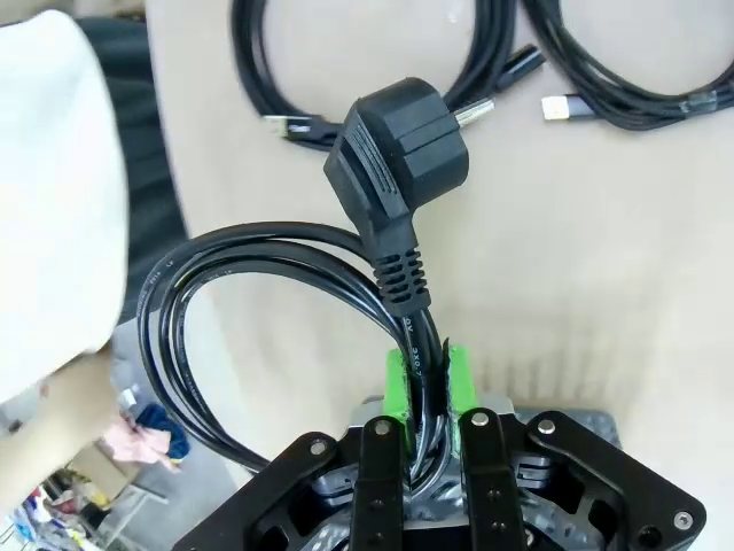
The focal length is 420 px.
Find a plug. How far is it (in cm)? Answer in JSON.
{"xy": [398, 154], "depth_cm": 10.8}
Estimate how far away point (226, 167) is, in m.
0.268
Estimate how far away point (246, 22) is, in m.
0.209
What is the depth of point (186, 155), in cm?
27.4
